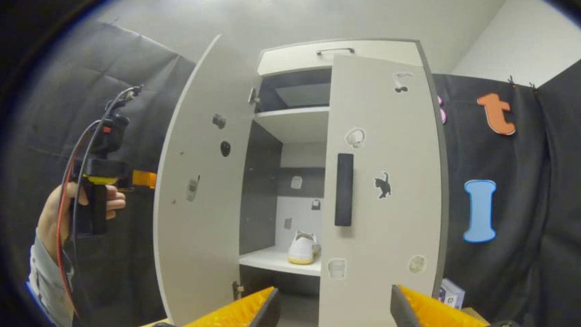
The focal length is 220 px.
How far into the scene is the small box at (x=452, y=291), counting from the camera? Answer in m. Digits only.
0.356
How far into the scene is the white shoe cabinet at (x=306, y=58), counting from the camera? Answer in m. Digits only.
0.634
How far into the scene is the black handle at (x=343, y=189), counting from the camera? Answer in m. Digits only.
0.376
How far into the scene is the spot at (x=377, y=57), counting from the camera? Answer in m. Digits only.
0.555
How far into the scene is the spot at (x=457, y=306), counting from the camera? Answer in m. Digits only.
0.325
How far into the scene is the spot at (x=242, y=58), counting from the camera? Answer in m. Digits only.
0.544
